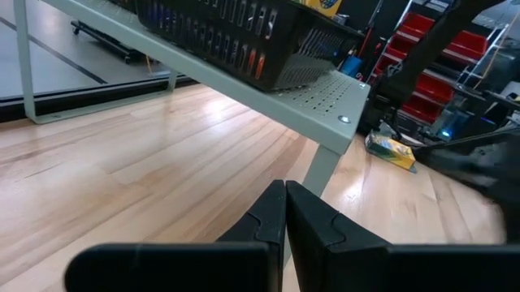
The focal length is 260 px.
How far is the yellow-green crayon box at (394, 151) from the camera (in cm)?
53.5
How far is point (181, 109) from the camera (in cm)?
44.9
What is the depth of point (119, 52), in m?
2.71
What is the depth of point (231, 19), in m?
0.16
